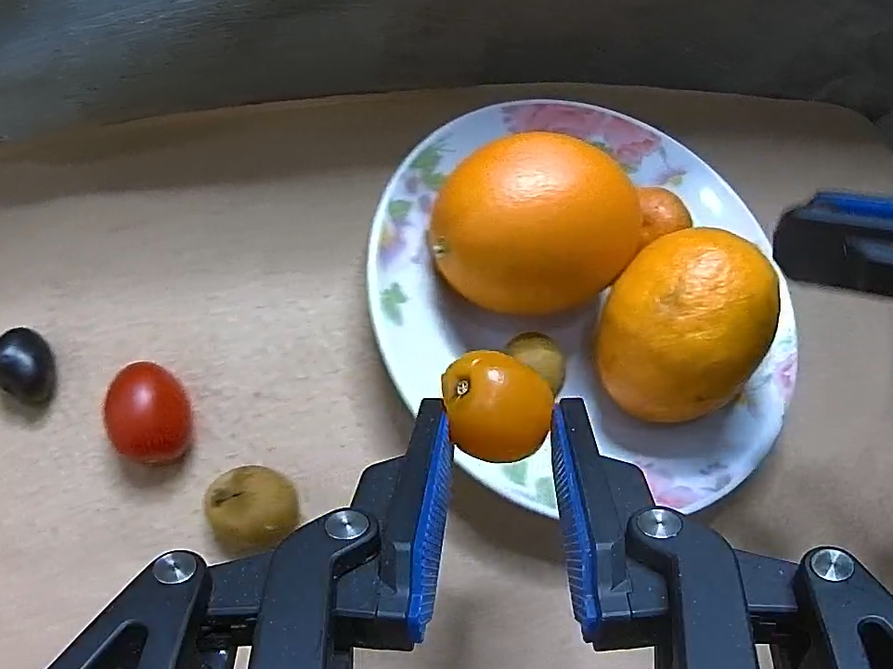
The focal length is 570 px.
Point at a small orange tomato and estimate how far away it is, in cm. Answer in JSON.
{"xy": [498, 417], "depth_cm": 11.3}
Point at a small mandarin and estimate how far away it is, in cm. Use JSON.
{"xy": [664, 213], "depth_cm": 22.7}
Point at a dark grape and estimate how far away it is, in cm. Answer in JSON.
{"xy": [20, 362], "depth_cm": 14.2}
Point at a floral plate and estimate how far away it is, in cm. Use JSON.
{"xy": [402, 246], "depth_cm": 20.0}
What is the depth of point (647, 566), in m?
0.073
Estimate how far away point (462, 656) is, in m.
0.158
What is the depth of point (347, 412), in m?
0.190
